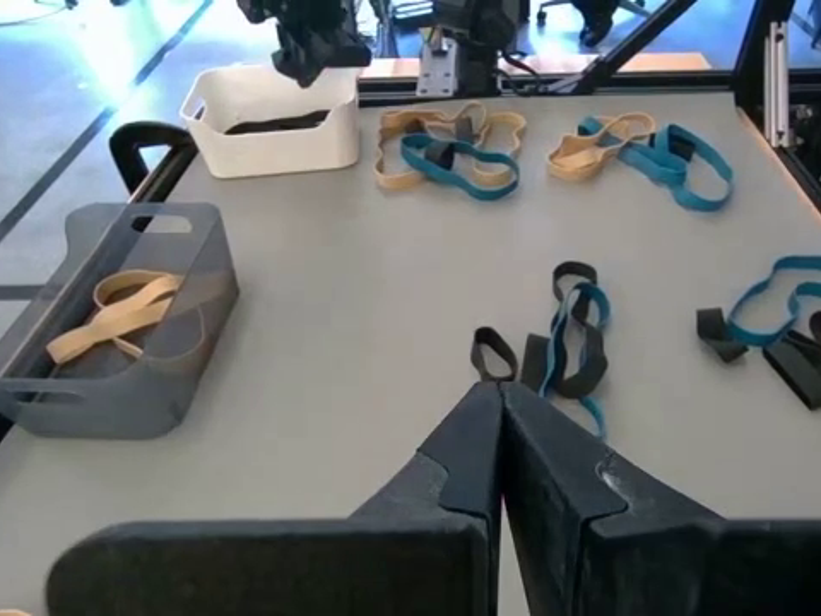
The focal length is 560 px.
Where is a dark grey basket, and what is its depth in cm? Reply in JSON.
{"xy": [108, 396], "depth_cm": 36.3}
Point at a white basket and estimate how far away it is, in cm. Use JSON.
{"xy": [245, 93], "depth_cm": 71.9}
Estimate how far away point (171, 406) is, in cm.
39.9
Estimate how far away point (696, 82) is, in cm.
75.8
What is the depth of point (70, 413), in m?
0.378
